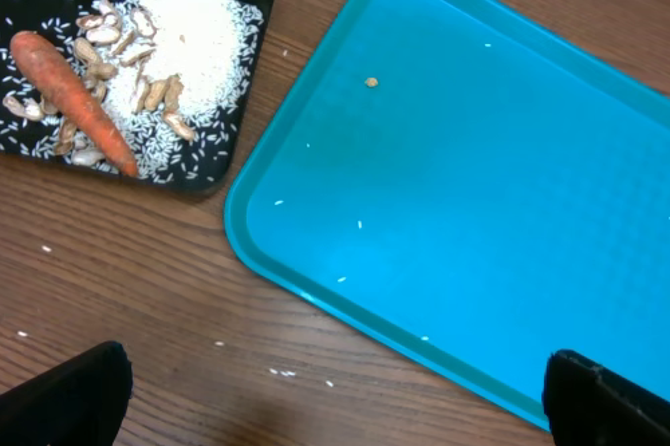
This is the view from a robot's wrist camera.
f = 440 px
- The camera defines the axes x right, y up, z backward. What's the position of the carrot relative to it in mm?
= (-199, 100, -288)
